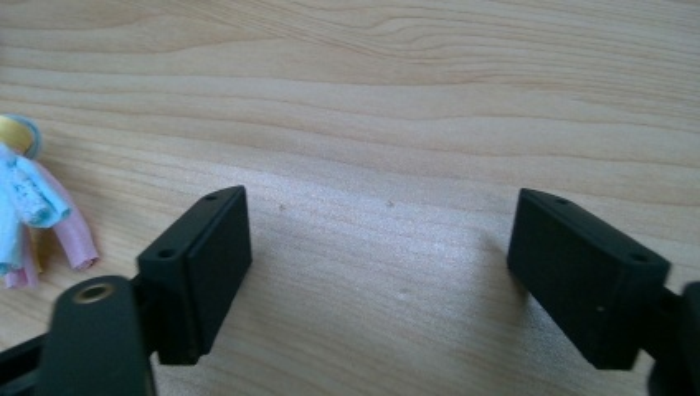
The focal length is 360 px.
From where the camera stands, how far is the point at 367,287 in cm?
10.0

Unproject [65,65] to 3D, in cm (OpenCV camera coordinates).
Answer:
(-11.1, -5.2, 13.9)

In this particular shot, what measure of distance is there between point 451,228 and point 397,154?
0.031 m

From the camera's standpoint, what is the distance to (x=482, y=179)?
11.6 centimetres

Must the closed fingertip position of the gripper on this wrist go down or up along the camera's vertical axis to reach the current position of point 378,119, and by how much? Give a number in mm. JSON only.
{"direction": "up", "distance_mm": 34}

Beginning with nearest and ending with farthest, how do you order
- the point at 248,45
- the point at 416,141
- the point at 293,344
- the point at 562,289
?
the point at 562,289, the point at 293,344, the point at 416,141, the point at 248,45

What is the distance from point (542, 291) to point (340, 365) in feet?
0.168

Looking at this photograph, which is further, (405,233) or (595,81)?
(595,81)

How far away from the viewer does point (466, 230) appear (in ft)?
0.355

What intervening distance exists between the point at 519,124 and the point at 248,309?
10.8 cm

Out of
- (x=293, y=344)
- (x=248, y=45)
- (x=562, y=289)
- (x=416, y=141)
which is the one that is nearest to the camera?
(x=562, y=289)

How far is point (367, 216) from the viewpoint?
110 millimetres

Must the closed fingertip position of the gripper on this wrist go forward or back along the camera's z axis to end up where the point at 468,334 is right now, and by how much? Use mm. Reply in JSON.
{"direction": "back", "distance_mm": 18}

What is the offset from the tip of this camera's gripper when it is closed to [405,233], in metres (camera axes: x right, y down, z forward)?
(0.008, 0.004, -0.005)

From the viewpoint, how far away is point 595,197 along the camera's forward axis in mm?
114

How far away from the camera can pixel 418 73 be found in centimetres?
13.7

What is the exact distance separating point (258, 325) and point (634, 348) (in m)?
0.082

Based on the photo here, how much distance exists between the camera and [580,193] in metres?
0.114

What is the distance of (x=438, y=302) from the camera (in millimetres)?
98

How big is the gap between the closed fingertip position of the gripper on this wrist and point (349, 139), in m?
0.030

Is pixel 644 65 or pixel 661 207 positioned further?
pixel 644 65

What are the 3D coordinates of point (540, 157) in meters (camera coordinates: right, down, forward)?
(0.064, -0.014, 0.120)

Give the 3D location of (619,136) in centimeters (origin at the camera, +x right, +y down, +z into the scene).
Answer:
(9.4, -2.2, 12.4)

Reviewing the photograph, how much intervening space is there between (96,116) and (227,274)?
0.093 m

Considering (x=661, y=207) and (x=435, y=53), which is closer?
(x=661, y=207)

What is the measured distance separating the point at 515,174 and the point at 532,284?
44 mm

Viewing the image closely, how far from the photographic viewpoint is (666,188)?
115mm
